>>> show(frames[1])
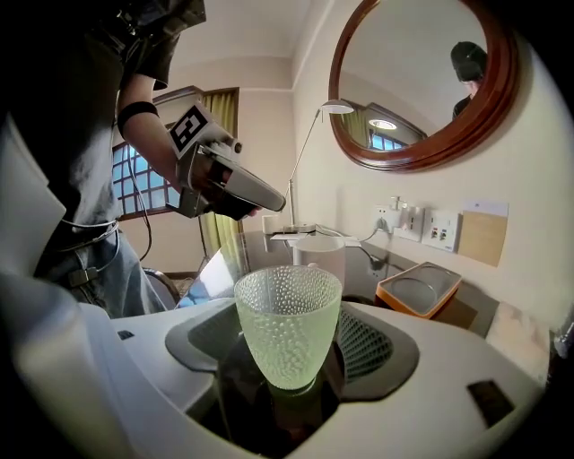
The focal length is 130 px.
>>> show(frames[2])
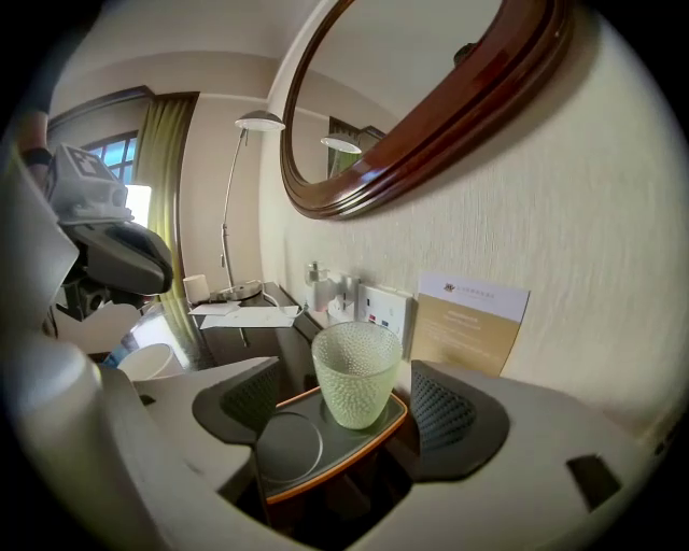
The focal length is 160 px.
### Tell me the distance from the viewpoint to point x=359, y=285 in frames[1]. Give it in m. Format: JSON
{"estimate_m": 0.233}

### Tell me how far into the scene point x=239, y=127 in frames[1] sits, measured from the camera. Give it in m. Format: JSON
{"estimate_m": 1.135}

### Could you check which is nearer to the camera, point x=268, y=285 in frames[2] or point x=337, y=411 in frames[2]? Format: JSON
{"estimate": "point x=337, y=411 in frames[2]"}

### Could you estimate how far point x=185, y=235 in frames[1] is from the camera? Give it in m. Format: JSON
{"estimate_m": 1.463}

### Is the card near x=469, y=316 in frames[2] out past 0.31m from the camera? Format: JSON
{"estimate": false}

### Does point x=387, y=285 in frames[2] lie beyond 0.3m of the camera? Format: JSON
{"estimate": false}

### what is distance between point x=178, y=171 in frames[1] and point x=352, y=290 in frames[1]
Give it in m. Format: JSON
{"estimate_m": 0.327}

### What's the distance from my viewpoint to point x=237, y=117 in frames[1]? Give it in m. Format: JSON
{"estimate_m": 1.105}

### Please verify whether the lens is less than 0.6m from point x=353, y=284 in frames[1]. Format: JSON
{"estimate": true}

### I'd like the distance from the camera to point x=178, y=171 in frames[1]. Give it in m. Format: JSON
{"estimate_m": 0.135}

